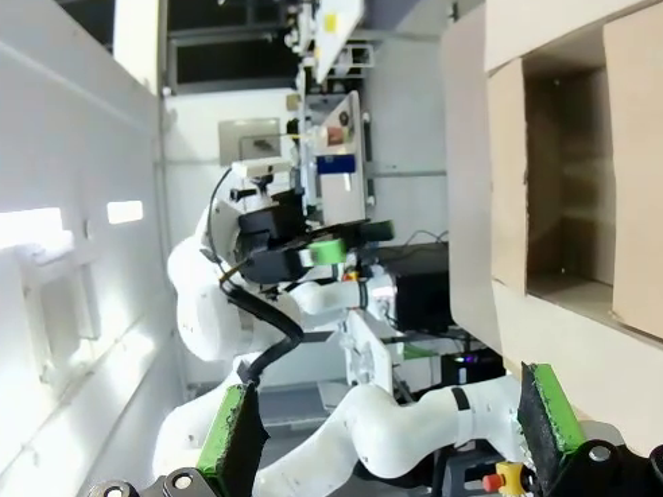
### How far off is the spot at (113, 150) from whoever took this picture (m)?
About 4.03 metres

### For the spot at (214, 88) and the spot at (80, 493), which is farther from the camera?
The spot at (214, 88)

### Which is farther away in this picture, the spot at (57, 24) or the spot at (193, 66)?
The spot at (193, 66)

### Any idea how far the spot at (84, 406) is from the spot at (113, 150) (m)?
About 2.22 metres

